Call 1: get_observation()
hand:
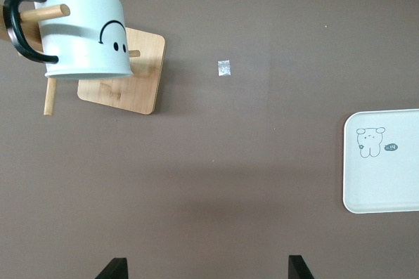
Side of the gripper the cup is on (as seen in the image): left
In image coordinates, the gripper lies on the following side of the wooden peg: right.
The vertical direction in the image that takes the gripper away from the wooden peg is down.
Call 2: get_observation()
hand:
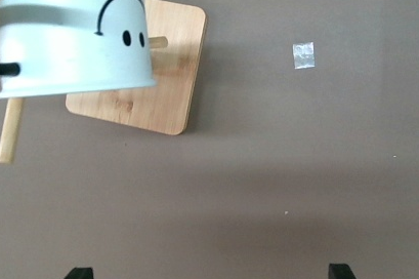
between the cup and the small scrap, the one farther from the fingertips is the small scrap.
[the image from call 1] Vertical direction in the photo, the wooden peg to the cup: up.
